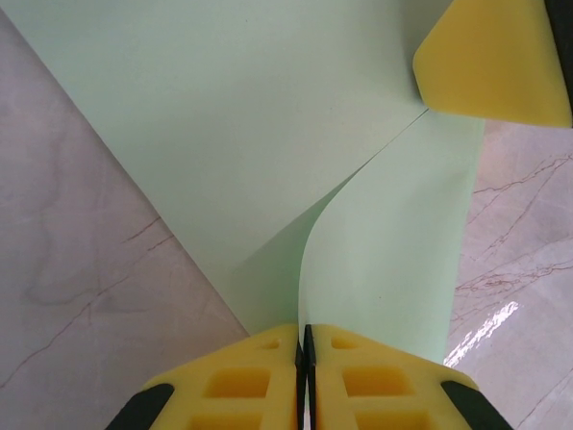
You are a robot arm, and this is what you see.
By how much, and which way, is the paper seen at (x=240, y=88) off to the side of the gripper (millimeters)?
Left: 14 mm

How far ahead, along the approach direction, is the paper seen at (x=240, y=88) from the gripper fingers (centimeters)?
1.8 cm

